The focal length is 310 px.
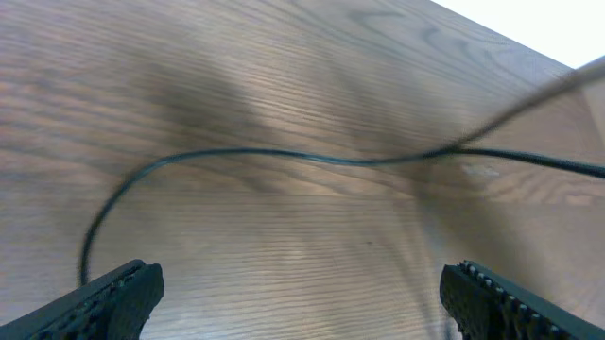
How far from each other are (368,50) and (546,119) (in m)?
0.447

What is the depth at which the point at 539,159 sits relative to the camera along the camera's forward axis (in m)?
0.535

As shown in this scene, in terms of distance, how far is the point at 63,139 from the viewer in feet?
0.695

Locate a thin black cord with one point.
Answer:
[312, 158]

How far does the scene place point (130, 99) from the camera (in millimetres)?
241

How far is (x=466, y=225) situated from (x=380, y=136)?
162 millimetres

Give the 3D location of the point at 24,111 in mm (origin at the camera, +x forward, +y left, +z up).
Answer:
(206, 190, 40)

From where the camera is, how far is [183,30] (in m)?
0.282

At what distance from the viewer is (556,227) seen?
49.4cm

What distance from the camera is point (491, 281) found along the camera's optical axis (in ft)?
0.259

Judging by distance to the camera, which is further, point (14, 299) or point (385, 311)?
point (385, 311)

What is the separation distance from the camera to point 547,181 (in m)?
0.526

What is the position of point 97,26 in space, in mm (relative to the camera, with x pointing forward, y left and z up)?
(246, 167, 116)

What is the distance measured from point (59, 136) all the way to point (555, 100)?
0.840m

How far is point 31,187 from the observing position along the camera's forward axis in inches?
7.72

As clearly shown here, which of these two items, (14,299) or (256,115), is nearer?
(14,299)

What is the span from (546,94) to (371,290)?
622mm

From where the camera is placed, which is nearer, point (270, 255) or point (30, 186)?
point (30, 186)
